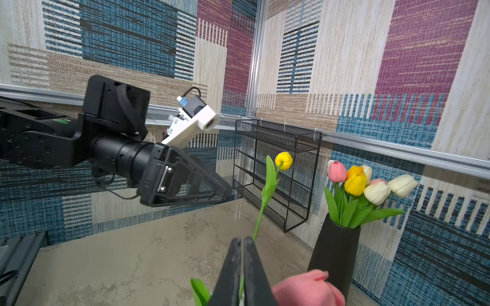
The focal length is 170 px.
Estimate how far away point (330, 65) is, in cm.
54.9
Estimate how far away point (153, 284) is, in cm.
42.3
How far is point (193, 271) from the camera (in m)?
0.470
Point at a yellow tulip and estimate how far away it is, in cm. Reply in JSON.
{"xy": [356, 182], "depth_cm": 34.2}
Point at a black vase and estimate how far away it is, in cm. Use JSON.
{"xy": [334, 255], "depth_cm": 38.0}
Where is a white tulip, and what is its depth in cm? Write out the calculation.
Position in the image: (402, 184)
Opposite edges: (394, 192), (411, 175)
Span in pixels = √((411 - 394)² + (192 - 175)²) = 24 px
Physical span ≈ 4.2 cm
Depth = focal length · physical span / span in pixels = 170 · 4.2 / 24 = 29.8 cm
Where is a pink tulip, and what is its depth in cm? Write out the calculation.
Position in the image: (337, 172)
Opposite edges: (328, 171), (346, 171)
Span in pixels = 346 - 328 = 18 px
Physical span ≈ 3.7 cm
Depth = focal length · physical span / span in pixels = 170 · 3.7 / 18 = 34.9 cm
